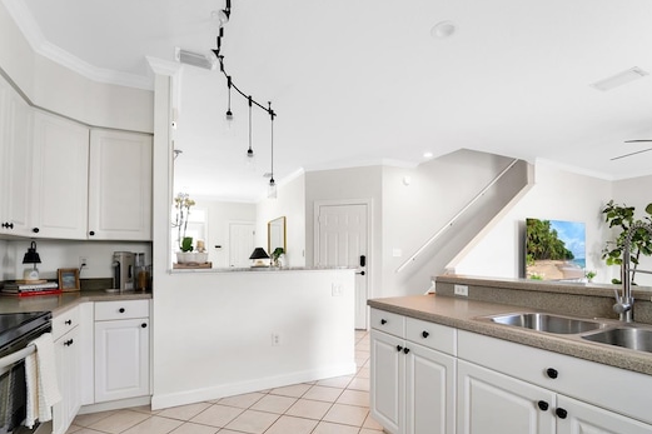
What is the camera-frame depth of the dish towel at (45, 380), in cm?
135.4
